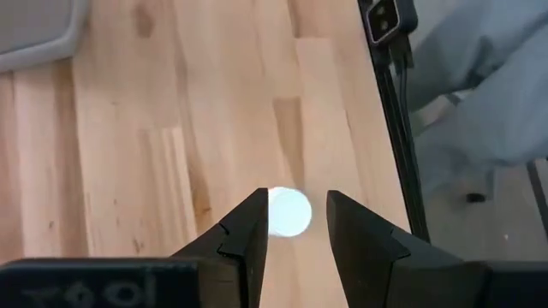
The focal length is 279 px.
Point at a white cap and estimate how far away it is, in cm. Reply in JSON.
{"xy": [287, 212], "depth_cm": 22.2}
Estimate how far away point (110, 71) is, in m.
0.269
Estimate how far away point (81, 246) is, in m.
0.236
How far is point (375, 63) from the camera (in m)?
0.340
